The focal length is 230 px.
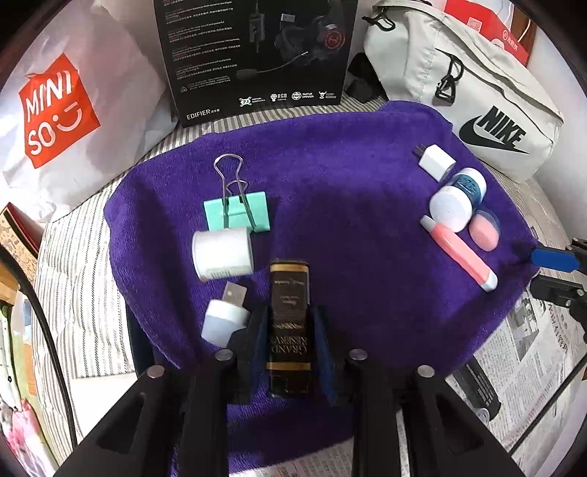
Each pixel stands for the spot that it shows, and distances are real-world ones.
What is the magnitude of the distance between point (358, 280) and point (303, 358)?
0.198ft

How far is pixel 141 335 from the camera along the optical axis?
0.300 feet

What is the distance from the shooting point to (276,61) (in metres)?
0.177

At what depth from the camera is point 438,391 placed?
0.052 meters

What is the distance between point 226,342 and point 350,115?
0.206 meters

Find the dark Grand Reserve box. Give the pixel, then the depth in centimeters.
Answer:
[289,319], 11.5 centimeters

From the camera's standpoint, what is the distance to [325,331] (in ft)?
0.309

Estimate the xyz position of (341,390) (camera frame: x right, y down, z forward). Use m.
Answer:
(0.018, 0.046, 0.065)

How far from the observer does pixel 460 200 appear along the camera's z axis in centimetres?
12.9

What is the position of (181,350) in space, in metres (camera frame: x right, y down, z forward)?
(-0.057, 0.050, 0.101)

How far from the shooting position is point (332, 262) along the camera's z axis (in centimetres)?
14.2

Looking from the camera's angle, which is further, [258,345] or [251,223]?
[251,223]

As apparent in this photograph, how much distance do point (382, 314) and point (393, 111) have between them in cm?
22.0

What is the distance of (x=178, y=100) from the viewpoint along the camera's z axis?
0.599ft

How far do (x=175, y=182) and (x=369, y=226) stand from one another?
0.495ft

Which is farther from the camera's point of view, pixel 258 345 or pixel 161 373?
pixel 258 345

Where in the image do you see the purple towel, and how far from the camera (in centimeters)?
[367, 235], 15.2 centimeters

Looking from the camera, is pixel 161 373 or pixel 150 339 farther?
pixel 150 339

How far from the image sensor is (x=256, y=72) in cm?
18.5
